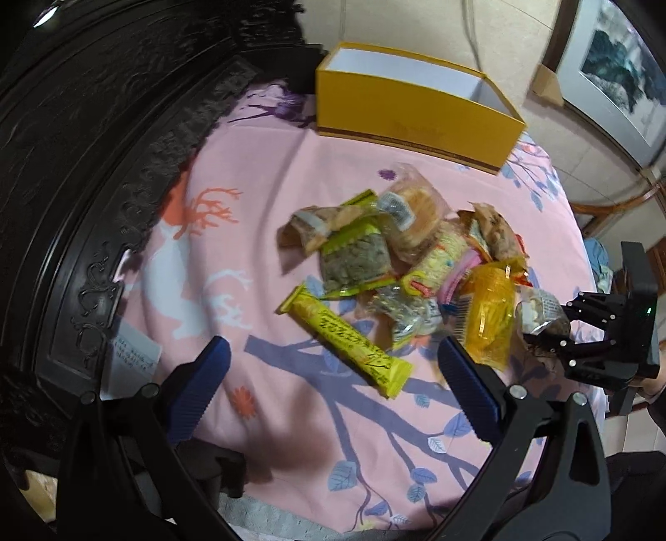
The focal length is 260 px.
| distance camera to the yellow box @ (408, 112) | 31.2 cm |
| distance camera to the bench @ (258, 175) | 33.8 cm |
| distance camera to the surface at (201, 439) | 18.2 cm |
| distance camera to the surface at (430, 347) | 23.7 cm |
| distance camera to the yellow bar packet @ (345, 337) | 22.1 cm |
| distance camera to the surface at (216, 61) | 32.1 cm |
